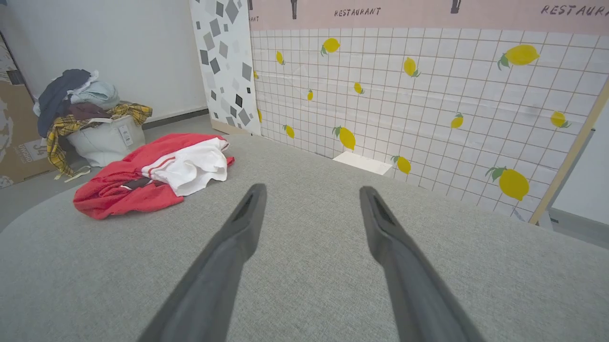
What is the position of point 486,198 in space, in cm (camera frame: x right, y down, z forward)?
(60.2, 9.5, 75.7)

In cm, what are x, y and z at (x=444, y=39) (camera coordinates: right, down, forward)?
(40.8, -38.3, 66.8)

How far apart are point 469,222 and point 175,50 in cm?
207.6

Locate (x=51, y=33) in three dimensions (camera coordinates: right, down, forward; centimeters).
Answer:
(-141.4, -76.6, 120.6)

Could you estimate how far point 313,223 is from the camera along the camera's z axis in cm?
30.4

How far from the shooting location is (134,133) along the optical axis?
4.329 feet

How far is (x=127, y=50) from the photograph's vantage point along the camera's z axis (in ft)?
4.935

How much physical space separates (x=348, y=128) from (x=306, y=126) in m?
0.231

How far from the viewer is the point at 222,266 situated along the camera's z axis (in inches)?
2.83

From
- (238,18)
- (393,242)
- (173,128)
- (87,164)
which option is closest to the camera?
(393,242)

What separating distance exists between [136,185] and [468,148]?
2.864 feet

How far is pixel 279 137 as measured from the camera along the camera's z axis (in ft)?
4.223

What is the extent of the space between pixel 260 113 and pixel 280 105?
18.1cm

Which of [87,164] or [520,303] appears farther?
[87,164]

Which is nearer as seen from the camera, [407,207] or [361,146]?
[407,207]

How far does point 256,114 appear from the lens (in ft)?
4.384

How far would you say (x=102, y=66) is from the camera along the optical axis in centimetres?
143.3

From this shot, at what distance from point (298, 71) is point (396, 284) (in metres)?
1.084

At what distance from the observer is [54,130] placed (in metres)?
1.059

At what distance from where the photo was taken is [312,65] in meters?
0.980

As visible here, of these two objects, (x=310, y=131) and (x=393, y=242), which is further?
(x=310, y=131)

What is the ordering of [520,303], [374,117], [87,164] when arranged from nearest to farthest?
[520,303]
[374,117]
[87,164]

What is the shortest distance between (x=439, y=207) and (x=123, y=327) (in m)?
0.399
